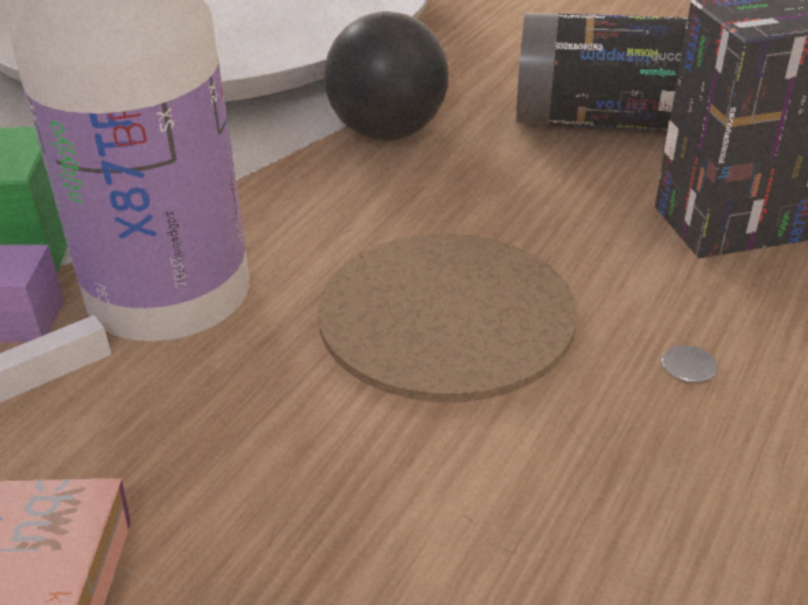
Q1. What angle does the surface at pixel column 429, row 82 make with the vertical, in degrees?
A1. 12

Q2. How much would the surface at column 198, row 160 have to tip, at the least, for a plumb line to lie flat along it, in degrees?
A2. 0

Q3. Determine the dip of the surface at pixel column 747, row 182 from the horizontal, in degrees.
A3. 90

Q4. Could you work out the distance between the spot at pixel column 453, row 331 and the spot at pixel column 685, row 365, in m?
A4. 0.078

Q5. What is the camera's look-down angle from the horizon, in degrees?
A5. 38

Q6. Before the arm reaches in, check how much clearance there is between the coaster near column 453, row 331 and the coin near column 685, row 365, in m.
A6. 0.030

